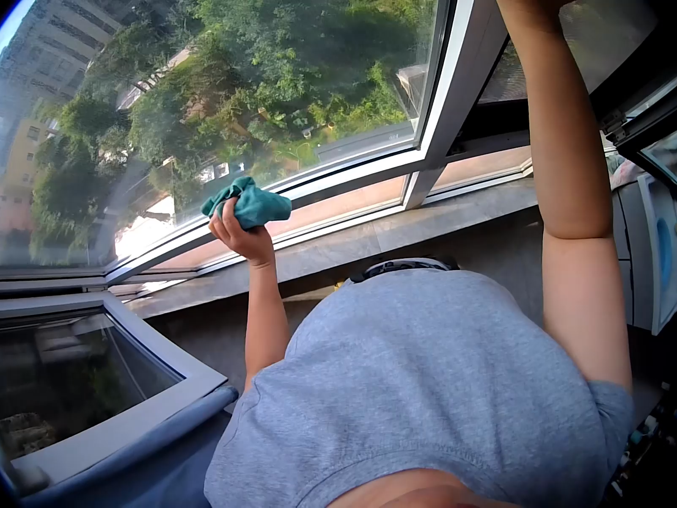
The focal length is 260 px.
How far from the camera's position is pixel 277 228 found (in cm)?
103.9

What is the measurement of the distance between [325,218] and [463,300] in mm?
820

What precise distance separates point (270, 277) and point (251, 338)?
4.64 inches

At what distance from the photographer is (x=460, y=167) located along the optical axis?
0.992 m

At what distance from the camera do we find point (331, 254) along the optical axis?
1060 millimetres

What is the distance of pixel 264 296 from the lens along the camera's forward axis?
457mm

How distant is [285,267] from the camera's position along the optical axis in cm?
108.4

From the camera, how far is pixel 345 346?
0.736 feet

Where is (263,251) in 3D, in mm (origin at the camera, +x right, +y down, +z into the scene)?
(-133, -5, 448)

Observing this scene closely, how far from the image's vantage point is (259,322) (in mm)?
443

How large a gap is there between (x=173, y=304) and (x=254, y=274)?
1054 millimetres

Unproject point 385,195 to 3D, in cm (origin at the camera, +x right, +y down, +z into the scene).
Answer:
(18.7, -23.2, 100.6)

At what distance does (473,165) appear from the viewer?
0.984 m

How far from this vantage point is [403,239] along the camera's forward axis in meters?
1.014

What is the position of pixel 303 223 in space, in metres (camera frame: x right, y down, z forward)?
(-0.141, -0.122, 1.025)
